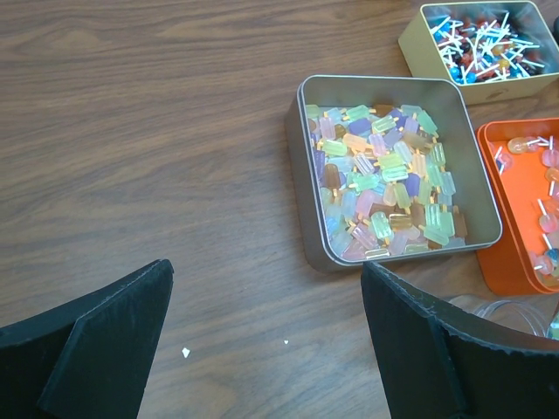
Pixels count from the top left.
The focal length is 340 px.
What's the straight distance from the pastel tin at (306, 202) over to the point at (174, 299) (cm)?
About 14.8 cm.
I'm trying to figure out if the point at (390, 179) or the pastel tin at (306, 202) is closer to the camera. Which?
The pastel tin at (306, 202).
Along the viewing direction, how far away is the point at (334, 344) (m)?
About 0.318 m.
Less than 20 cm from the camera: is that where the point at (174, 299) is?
No.
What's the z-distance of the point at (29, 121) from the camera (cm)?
About 31.3 cm.
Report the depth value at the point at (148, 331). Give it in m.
About 0.121 m.
